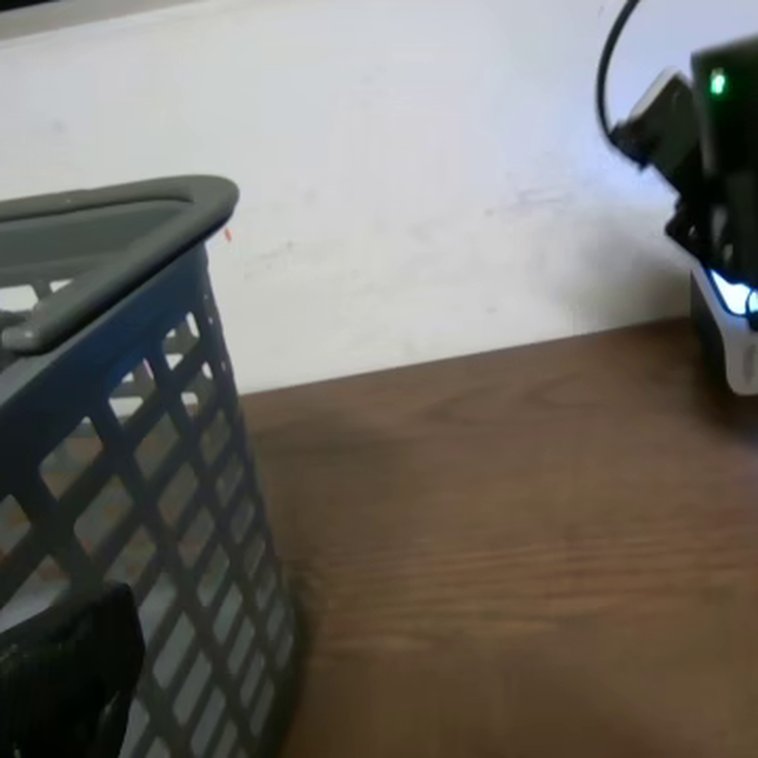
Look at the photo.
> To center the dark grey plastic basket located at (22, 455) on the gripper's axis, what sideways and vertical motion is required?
11.7 cm left and 2.4 cm down
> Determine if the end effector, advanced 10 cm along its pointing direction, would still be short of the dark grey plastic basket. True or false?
False
